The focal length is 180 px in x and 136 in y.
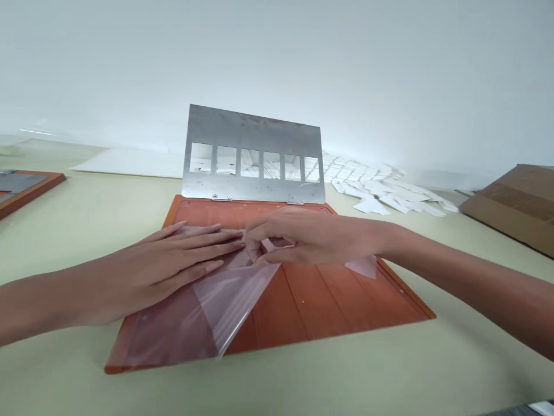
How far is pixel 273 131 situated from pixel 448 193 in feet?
2.69

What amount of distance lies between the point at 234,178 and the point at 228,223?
0.12 m

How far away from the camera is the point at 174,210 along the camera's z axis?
267 millimetres

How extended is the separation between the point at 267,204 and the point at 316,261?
0.21m

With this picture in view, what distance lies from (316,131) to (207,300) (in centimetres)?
45.6

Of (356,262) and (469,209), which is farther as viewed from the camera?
(469,209)

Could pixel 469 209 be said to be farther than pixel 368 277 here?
Yes

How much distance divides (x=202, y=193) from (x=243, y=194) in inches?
2.84

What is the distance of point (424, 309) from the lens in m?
0.23

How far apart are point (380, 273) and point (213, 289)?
0.710 feet

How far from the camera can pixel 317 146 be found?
41.4 centimetres

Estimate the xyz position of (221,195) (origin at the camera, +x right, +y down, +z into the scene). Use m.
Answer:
(-0.101, -0.029, 0.320)

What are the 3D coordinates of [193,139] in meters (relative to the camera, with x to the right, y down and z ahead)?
(-0.156, -0.169, 0.320)

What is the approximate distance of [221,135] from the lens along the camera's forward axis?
338 mm

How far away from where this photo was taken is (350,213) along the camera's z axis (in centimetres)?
42.4

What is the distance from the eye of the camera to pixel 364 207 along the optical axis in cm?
46.2

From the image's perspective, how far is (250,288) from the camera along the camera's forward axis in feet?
0.60

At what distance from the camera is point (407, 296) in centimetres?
23.7

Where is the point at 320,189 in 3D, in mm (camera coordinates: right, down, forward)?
(91, -53, 402)

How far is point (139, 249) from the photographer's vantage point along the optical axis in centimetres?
15.8
